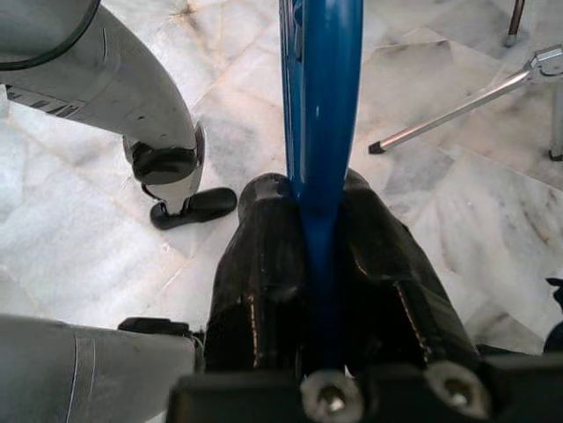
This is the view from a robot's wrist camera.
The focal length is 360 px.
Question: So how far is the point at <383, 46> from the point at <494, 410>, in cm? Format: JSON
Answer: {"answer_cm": 109.9}

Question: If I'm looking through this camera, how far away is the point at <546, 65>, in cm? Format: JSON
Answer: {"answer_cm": 61.1}

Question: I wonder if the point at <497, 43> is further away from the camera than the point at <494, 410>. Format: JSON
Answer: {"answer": true}

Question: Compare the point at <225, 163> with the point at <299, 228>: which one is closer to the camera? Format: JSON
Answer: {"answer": "point at <299, 228>"}

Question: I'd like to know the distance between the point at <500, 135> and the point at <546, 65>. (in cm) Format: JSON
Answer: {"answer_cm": 33.8}

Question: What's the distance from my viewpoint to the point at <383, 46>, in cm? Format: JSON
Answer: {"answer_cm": 100.7}

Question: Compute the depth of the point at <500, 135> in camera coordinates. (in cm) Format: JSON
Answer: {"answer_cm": 92.3}

